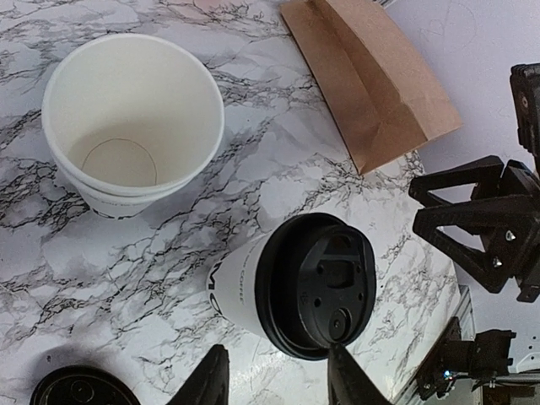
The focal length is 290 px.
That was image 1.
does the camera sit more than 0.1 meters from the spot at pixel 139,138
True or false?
true
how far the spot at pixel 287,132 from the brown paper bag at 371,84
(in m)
0.138 meters
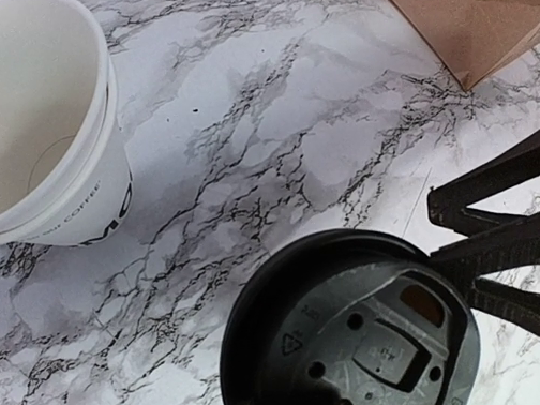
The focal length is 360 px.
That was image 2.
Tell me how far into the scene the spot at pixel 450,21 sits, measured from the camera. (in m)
0.263 meters
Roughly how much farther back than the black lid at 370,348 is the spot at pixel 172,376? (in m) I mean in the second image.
0.099 meters
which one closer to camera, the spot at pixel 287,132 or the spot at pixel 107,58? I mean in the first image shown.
the spot at pixel 107,58
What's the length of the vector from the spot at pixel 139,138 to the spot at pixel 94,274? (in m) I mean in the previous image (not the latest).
0.112 meters
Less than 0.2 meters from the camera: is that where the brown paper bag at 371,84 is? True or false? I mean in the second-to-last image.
false
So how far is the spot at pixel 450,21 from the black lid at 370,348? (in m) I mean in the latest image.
0.294 meters
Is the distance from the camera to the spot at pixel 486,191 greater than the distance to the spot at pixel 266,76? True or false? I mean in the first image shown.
false
